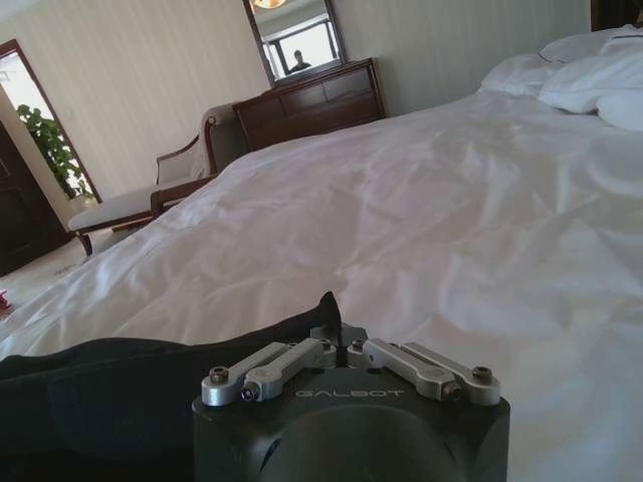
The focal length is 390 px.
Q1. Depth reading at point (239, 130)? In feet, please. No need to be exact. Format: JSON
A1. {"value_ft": 12}

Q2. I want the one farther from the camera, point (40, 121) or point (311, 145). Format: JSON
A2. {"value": "point (40, 121)"}

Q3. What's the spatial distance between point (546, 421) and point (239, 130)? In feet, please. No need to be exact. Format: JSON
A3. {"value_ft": 12}

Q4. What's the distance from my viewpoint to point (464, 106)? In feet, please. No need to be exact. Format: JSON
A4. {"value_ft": 4}

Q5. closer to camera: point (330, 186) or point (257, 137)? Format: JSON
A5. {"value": "point (330, 186)"}

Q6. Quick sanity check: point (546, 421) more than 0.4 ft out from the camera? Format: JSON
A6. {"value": true}

